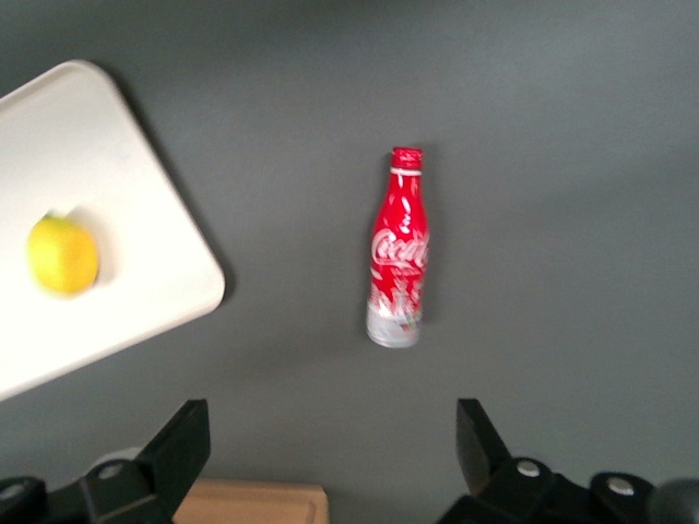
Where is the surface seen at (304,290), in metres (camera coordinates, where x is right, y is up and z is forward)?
(-0.052, -0.029, 0.440)

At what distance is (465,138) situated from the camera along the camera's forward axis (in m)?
0.385

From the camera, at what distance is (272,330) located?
0.454 metres

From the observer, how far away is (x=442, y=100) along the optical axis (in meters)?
0.375

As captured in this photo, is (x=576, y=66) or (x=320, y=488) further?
(x=320, y=488)

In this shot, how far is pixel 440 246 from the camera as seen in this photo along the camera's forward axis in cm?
41.9

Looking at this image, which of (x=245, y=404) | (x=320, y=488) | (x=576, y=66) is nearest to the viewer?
(x=576, y=66)

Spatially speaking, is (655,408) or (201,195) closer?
(201,195)

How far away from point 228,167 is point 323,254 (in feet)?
0.409

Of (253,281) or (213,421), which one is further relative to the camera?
(213,421)

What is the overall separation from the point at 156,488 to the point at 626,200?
438 mm

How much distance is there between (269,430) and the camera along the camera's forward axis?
496 mm

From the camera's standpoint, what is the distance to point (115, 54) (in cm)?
37.5

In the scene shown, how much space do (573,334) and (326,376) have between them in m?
0.269

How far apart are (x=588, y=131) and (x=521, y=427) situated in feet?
1.068

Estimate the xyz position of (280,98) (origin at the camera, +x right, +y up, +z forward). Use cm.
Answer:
(-6.8, 14.9, 38.1)

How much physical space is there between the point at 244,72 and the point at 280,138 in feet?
0.211

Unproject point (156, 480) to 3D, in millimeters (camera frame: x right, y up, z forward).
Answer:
(-50, -55, 105)

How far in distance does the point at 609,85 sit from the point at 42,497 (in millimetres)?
449

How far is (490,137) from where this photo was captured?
384 mm

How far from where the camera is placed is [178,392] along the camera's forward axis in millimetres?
485

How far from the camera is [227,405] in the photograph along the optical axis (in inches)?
19.19

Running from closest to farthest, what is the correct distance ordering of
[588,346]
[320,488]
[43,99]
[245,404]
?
1. [43,99]
2. [588,346]
3. [245,404]
4. [320,488]
